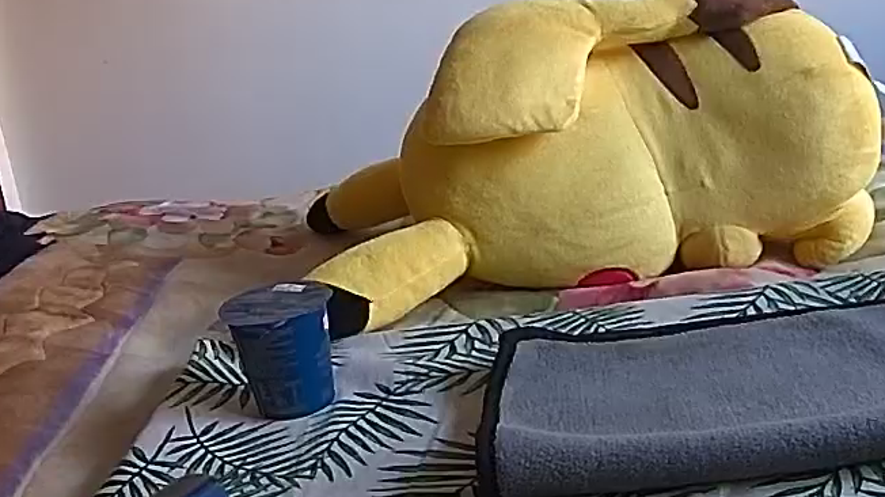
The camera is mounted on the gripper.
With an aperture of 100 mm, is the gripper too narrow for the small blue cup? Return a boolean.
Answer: false
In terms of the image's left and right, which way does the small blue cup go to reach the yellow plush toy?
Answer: right
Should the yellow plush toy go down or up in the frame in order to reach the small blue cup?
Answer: down
